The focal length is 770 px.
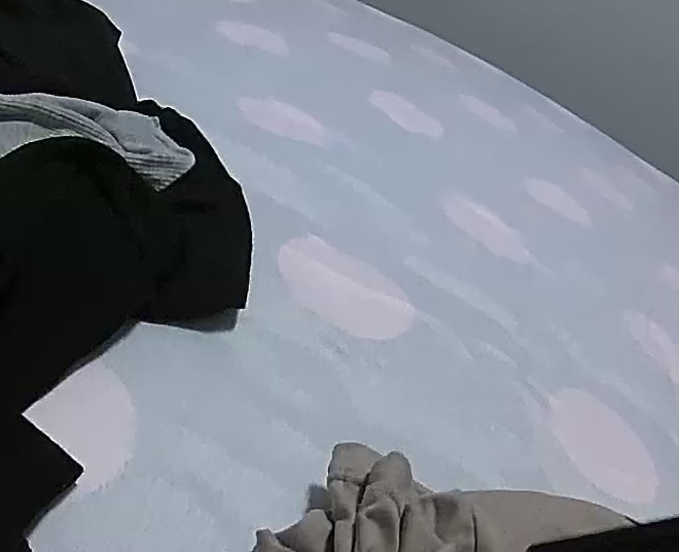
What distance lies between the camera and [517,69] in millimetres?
1757

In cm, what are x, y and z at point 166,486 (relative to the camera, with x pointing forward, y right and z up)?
(21.6, -5.1, -6.2)

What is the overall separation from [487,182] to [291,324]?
12.06 inches

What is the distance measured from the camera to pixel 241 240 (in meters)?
0.33

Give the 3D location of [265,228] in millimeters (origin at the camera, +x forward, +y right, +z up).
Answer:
(370, -35, 23)

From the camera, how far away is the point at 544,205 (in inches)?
23.57

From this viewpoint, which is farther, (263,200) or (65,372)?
(263,200)

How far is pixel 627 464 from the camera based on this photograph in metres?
0.34

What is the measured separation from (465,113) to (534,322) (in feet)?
1.18

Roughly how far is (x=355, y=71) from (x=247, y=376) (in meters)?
0.47

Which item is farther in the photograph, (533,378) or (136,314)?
(533,378)

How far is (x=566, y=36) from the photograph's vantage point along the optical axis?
5.563 feet

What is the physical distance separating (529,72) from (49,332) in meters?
1.69

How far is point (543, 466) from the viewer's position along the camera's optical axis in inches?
12.24

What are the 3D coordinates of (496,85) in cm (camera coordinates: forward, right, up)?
(92.7, 19.9, 24.0)

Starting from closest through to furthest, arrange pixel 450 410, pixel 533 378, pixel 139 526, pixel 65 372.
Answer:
pixel 139 526, pixel 65 372, pixel 450 410, pixel 533 378

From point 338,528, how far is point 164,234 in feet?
0.46

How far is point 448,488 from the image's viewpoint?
27.4 centimetres

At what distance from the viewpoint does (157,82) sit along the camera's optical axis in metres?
0.48

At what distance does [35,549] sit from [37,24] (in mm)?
332

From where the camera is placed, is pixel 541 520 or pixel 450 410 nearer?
pixel 541 520

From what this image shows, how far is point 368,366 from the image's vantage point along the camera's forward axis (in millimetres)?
313

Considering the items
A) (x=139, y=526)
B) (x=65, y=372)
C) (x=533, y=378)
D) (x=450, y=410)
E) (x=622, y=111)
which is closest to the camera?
(x=139, y=526)
